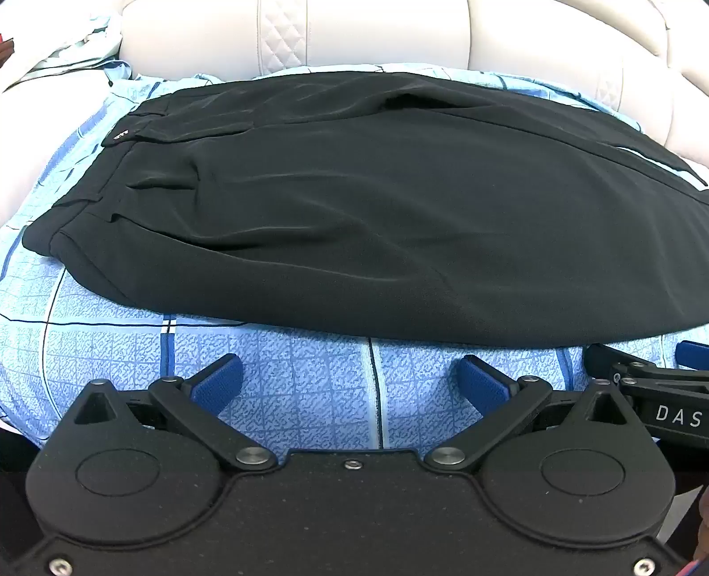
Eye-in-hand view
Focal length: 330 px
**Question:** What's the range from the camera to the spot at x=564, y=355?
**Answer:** around 15.3 centimeters

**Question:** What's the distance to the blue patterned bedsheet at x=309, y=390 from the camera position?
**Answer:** around 14.0 centimeters

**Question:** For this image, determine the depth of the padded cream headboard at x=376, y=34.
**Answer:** around 45.4 centimeters

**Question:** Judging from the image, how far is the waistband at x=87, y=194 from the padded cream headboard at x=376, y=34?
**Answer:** around 50.9 centimeters

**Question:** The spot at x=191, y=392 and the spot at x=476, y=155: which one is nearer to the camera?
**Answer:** the spot at x=191, y=392

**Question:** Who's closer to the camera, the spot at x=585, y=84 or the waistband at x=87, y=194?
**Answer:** the waistband at x=87, y=194

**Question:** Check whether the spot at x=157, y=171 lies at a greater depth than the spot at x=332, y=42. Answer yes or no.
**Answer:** no

